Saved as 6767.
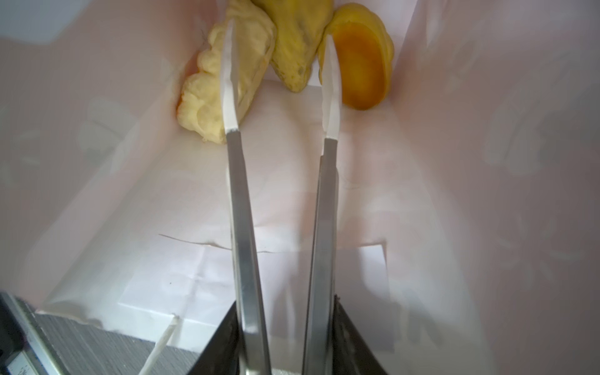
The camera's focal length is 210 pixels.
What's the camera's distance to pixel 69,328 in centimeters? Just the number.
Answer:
22.9
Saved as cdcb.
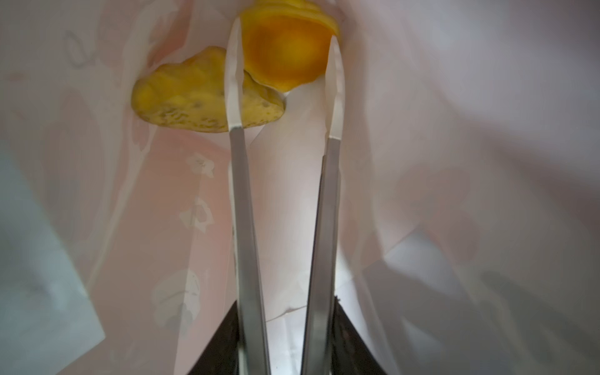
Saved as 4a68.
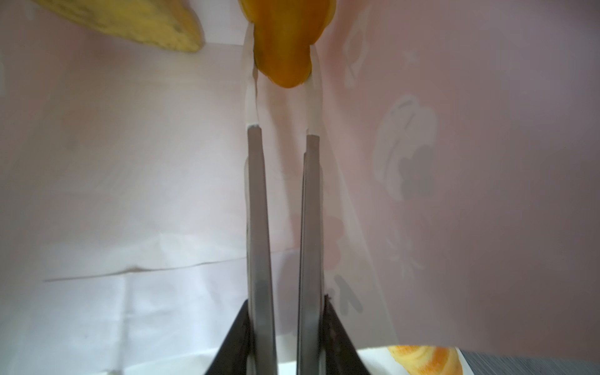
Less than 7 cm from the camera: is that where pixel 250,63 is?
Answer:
No.
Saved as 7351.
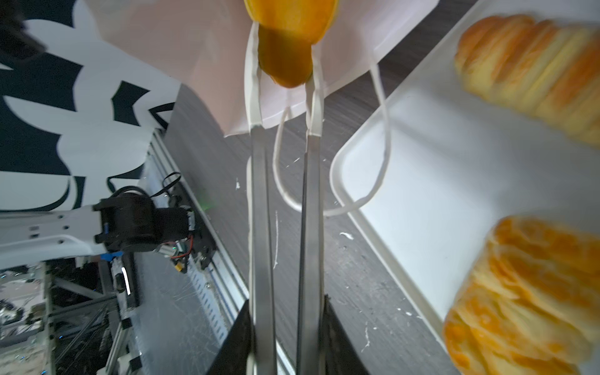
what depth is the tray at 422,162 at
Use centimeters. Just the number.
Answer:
19.3
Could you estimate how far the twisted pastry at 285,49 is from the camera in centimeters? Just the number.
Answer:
12.0
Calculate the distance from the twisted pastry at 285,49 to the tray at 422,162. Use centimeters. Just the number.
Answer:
15.5
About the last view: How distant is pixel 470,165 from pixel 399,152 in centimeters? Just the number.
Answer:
5.5
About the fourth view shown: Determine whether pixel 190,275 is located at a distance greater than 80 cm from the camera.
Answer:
No.
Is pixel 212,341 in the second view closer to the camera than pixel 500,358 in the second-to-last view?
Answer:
Yes.
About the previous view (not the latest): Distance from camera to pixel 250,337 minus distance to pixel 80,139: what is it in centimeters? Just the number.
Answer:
-10.4
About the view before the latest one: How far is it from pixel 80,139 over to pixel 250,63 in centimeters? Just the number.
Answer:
17.1
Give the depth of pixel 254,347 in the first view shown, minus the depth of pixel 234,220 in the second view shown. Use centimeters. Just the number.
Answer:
-2.3
